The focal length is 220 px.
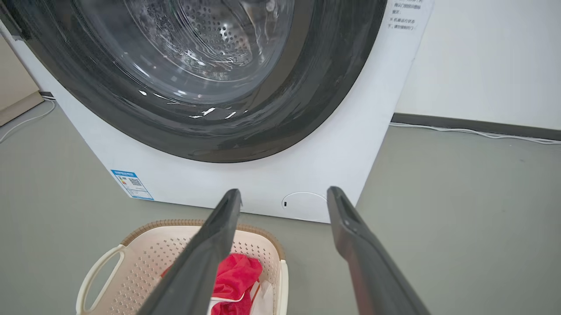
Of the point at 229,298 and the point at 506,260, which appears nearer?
the point at 229,298

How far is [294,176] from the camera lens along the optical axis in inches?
18.14

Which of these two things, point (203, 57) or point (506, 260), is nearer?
point (203, 57)

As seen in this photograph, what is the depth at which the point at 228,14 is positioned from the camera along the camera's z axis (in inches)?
11.96

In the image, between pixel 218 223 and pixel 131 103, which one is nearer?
pixel 218 223

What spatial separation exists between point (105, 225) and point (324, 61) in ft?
2.229

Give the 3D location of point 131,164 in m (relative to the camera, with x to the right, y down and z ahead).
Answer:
(-0.352, -0.026, 0.507)

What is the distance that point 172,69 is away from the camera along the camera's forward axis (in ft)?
1.145

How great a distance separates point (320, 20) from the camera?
25.1 cm

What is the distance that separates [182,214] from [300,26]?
53.2 cm

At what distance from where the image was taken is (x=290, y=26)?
27.0 centimetres

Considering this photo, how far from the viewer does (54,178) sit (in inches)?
28.46

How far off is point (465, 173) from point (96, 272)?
0.956 m

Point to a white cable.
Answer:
(478, 131)

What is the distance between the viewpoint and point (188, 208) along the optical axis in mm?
613

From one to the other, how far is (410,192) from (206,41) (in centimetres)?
62.8

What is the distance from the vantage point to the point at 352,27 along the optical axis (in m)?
0.249

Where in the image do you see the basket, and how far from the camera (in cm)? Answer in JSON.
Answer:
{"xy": [144, 262], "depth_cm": 43.1}

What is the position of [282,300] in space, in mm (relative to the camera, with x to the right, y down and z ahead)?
(2, 170, 292)
